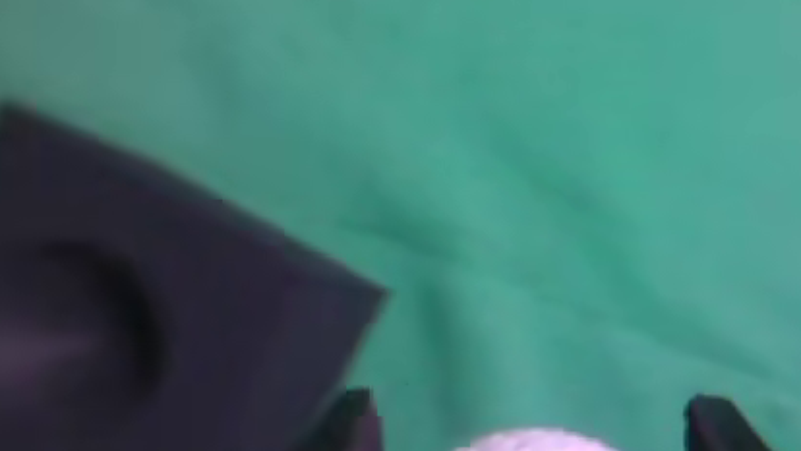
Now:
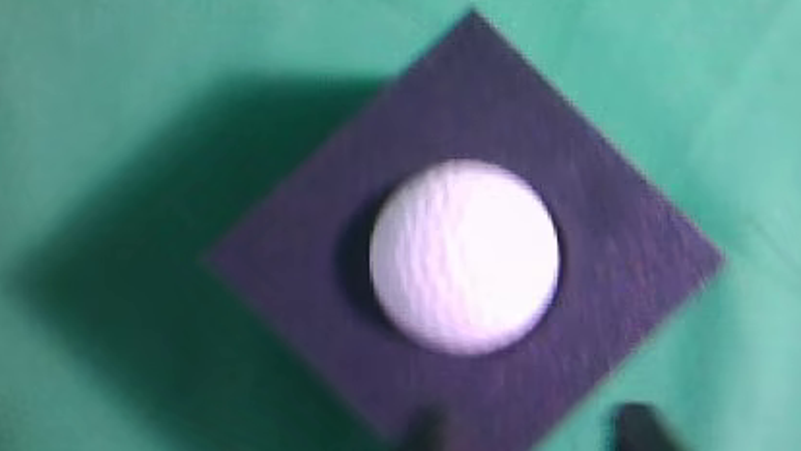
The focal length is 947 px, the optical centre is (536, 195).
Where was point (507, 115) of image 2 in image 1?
[55, 186]
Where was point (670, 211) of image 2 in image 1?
[231, 233]
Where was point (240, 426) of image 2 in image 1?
out of view
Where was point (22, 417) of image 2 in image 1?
out of view
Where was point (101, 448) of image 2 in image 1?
out of view
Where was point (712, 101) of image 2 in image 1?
[385, 122]
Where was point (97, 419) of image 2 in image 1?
out of view
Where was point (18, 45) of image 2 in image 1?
out of view
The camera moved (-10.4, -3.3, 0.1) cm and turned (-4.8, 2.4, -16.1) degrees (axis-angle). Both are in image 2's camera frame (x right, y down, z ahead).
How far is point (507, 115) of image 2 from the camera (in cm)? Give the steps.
Same point in image 1: (55, 186)
Lens distortion: small
Without the rotation = (55, 186) rotated by (4.8, -2.4, 16.1) degrees = (33, -37)
Disparity in x = 33 − 507 = -474 px
Pixels from centre = 33 − 536 = -503 px
Depth = (focal length × move right − pixels from centre × move ahead) ÷ disparity = (947 × (-10.4) − (-503) × 0.1) ÷ (-474) = (-9848.8 − (-50.3)) ÷ (-474) = -9798.5 ÷ (-474) = 20.7 cm
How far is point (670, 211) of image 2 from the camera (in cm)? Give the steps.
Same point in image 1: (231, 233)
Lens distortion: small
Without the rotation = (231, 233) rotated by (4.8, -2.4, 16.1) degrees = (198, 61)
Disparity in x = 198 − 670 = -472 px
Pixels from centre = 198 − 536 = -338 px
Depth = (focal length × move right − pixels from centre × move ahead) ÷ disparity = (947 × (-10.4) − (-338) × 0.1) ÷ (-472) = (-9848.8 − (-33.8)) ÷ (-472) = -9815 ÷ (-472) = 20.8 cm
